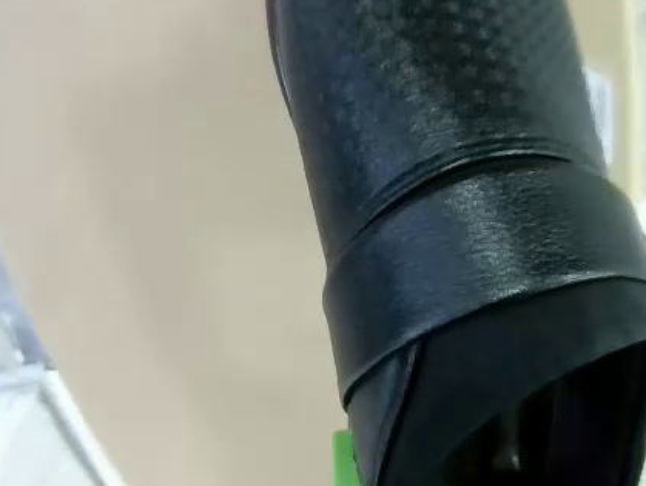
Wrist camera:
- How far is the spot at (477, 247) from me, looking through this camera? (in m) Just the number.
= 0.089
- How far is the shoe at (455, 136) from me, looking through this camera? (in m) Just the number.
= 0.098
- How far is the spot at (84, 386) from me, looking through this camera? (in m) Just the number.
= 0.482
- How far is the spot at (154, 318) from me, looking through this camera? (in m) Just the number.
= 0.446
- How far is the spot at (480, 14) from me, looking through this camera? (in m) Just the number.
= 0.104
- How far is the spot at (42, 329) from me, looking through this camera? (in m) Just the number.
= 0.454
